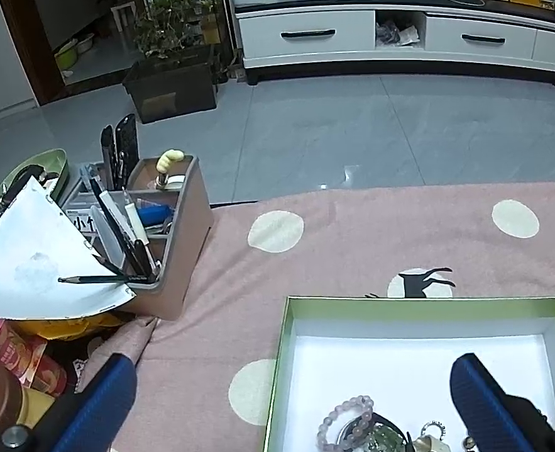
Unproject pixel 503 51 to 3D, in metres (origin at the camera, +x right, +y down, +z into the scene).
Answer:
(1.095, -0.873, 1.525)

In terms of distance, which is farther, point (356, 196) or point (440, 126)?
point (440, 126)

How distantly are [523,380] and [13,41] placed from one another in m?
2.731

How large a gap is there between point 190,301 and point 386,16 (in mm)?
1693

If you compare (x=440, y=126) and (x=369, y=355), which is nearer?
(x=369, y=355)

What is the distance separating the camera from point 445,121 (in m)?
1.429

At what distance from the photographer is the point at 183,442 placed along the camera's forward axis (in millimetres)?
314

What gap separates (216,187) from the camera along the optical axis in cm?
128.5

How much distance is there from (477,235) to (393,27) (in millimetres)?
1518

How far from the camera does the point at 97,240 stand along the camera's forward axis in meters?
0.389

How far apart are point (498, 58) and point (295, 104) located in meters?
1.049

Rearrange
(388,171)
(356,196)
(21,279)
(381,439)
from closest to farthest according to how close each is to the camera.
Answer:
(381,439), (21,279), (356,196), (388,171)

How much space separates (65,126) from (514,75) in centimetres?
240.7

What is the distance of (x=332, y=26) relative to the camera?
1533 mm

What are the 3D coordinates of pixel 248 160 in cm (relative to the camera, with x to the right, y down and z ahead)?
(-10.3, -23.4, 136.3)

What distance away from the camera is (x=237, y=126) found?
5.022 feet

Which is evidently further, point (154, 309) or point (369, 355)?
point (154, 309)

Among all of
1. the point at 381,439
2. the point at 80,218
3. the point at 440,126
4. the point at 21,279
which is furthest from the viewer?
the point at 440,126

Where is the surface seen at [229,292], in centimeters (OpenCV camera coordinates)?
(-5.5, 7.5, 43.1)

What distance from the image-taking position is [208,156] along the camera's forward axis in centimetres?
141.1

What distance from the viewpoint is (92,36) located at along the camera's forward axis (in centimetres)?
286.0

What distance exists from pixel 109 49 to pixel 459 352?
3.282 meters

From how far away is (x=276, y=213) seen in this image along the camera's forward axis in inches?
19.84
